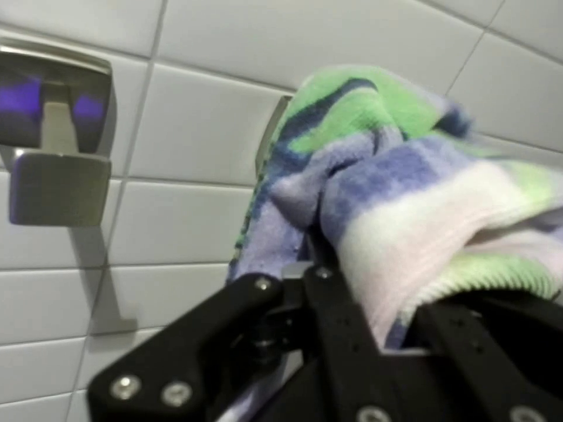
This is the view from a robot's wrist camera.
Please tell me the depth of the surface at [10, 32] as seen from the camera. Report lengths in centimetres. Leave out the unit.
21.0
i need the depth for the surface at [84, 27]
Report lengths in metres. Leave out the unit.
0.221
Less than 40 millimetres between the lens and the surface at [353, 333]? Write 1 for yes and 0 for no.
0
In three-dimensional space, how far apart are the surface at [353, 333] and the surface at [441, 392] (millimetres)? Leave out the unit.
20
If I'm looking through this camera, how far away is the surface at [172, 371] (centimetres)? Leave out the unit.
8.7
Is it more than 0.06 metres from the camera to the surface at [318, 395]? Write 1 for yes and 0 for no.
1
